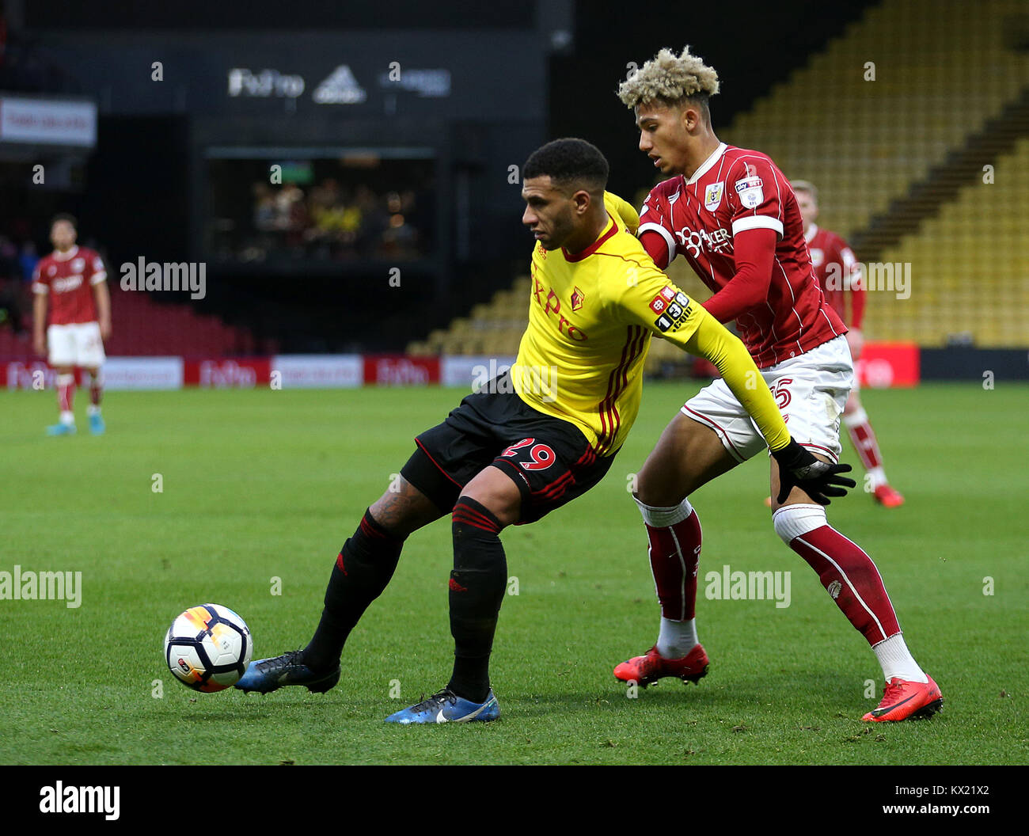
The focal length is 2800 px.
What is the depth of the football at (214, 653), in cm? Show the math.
Opposite edges: (207, 603), (207, 693)
True size ≈ 29.2 cm
Apparent size = 693 - 603 = 90 px
Depth = focal length * true size / apparent size = 2800 * 29.2 / 90 = 908.4 cm
